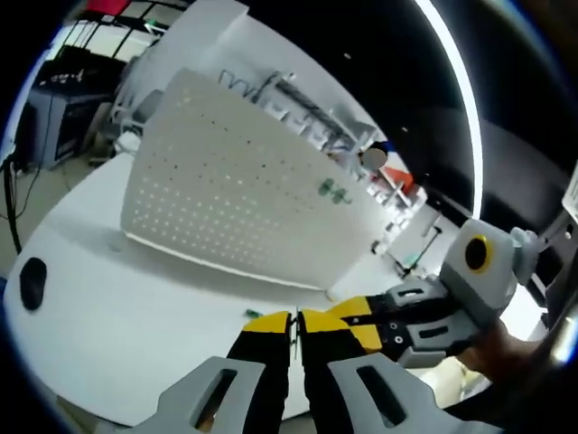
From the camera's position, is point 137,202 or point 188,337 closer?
point 188,337

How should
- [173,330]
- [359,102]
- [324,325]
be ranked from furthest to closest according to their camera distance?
[359,102]
[173,330]
[324,325]

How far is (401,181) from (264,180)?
13.775ft

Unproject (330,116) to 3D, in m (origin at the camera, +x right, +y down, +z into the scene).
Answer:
(0.520, -1.411, 2.276)

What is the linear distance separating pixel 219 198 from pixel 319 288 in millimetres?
493

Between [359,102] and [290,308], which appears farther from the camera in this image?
[359,102]

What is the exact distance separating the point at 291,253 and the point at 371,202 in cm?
27.4

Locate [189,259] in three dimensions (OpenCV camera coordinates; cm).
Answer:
(-24.9, 9.4, 41.5)

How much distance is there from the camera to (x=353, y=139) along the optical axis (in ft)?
8.478

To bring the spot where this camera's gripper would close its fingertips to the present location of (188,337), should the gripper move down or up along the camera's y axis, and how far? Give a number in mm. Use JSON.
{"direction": "down", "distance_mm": 154}

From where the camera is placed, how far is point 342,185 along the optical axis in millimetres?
456

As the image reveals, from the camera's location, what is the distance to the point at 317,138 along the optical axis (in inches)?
90.70

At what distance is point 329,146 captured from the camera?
297.9 centimetres

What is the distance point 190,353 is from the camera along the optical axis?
0.764 ft

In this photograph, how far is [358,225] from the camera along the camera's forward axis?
55.8 centimetres

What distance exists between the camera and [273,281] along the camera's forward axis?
21.97 inches

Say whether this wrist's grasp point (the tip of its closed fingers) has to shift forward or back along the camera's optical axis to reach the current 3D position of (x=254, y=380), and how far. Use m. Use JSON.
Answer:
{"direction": "back", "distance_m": 0.081}

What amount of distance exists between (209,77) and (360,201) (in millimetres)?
2643

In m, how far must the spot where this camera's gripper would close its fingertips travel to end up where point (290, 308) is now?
0.418

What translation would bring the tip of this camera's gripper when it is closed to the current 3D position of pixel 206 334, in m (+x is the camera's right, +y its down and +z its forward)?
(-0.155, 0.160, 0.161)

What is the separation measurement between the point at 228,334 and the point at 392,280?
1577 millimetres

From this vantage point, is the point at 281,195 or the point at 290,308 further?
the point at 290,308

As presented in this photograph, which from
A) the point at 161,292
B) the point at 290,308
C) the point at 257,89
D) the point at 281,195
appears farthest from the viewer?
the point at 257,89

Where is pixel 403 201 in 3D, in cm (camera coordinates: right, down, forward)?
(256.9, -45.9, 386.8)

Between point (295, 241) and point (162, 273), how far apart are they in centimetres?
33.9

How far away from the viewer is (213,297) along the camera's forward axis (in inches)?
14.72

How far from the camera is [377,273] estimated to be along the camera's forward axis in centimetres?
135.8
